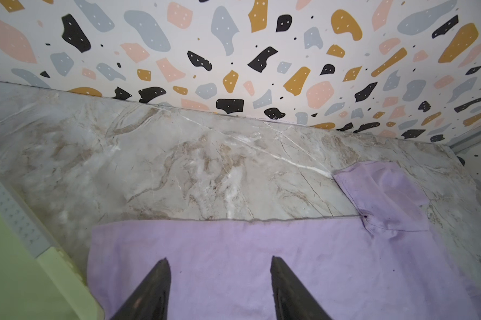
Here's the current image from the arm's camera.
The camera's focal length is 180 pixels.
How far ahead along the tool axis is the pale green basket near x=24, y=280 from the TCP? 5.4 cm
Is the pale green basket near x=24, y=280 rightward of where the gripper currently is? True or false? False
